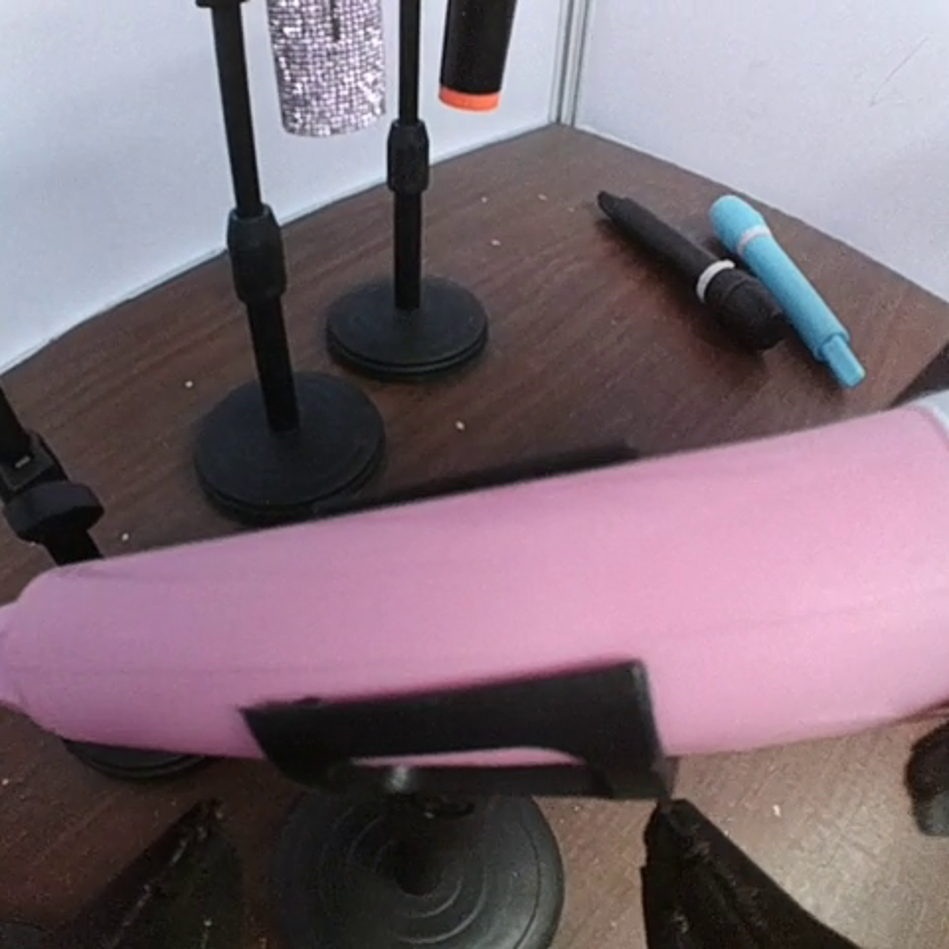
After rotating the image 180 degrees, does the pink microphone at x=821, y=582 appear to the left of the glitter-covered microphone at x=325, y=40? Yes
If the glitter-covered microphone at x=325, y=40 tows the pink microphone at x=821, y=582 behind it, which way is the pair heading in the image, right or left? Left
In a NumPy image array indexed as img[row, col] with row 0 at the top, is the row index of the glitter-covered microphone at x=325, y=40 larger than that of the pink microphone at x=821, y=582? No
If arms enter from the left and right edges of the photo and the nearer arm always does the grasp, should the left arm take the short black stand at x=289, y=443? Yes
